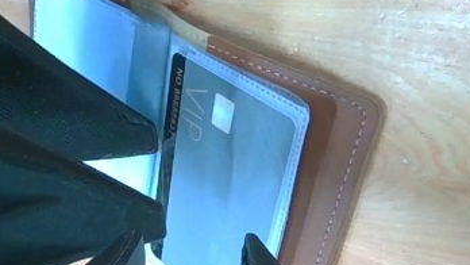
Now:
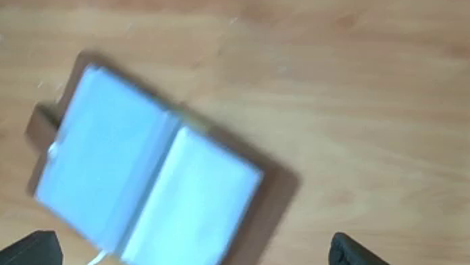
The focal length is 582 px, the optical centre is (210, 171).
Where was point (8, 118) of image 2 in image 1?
out of view
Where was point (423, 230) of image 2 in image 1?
out of view
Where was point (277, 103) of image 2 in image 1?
out of view
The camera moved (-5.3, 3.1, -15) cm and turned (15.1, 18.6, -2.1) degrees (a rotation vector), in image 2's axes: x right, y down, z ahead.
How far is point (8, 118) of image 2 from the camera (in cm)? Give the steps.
Match in image 1: out of view, so can't triangulate
Depth: about 39.4 cm
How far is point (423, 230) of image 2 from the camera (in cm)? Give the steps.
Match in image 1: out of view, so can't triangulate
Depth: about 28.4 cm
